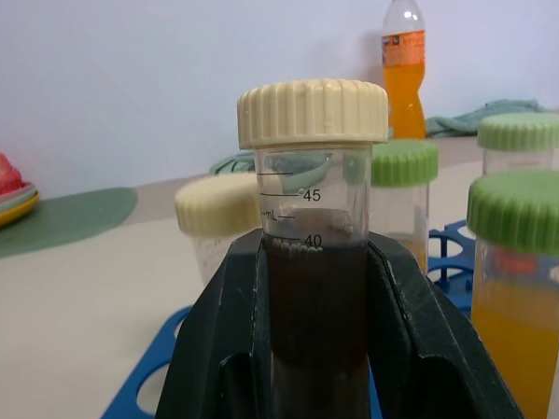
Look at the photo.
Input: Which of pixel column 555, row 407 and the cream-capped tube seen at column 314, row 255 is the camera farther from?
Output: pixel column 555, row 407
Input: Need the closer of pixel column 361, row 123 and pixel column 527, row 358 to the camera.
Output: pixel column 361, row 123
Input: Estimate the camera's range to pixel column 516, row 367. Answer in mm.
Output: 104
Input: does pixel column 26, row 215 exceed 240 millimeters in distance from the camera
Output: Yes
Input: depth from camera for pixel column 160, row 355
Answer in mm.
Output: 156
